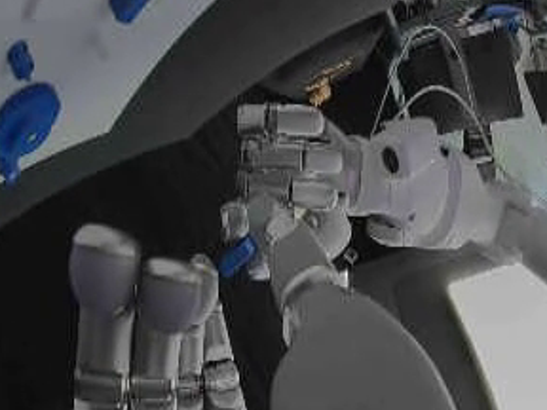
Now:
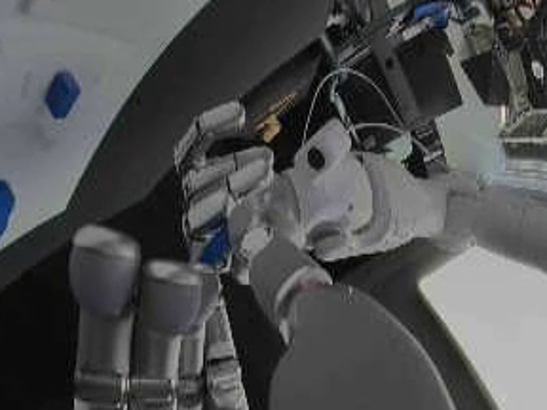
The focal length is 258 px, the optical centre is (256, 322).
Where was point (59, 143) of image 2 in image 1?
[115, 55]
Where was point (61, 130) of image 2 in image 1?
[122, 38]
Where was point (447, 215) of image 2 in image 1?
[501, 226]
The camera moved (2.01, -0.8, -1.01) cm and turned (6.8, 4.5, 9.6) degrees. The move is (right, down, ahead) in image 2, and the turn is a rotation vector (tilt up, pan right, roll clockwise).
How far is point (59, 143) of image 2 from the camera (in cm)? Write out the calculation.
Match in image 1: (115, 55)
Lens distortion: too large to triangulate
Estimated depth ≈ 17.4 cm
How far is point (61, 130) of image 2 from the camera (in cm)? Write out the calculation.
Match in image 1: (122, 38)
Lens distortion: too large to triangulate
Estimated depth ≈ 16.2 cm
